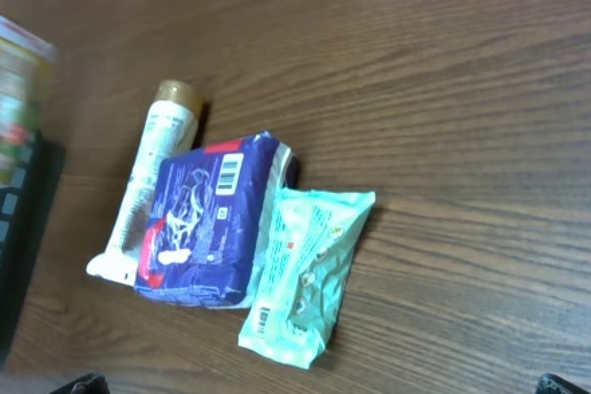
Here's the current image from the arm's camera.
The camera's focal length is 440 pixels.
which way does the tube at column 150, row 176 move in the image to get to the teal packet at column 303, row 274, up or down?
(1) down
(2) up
(1)
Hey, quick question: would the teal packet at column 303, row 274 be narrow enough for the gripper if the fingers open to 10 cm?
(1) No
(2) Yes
(2)
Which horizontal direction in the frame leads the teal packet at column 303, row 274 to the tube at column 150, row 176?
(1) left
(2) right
(1)
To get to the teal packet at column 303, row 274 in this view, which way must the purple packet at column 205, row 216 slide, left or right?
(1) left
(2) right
(2)
